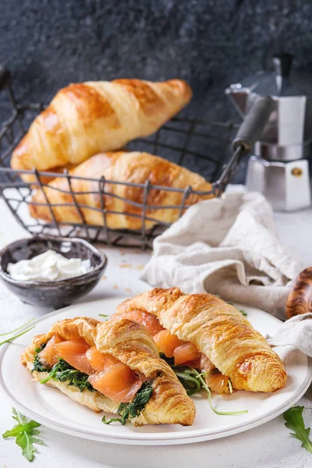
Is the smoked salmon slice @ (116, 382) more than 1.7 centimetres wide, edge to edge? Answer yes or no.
yes
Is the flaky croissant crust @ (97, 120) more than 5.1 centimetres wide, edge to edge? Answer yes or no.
yes
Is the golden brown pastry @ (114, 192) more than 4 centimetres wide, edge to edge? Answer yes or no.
yes
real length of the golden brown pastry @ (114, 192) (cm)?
15.6
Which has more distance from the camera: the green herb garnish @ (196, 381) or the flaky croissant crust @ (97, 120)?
flaky croissant crust
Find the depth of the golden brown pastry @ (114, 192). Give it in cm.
79.0
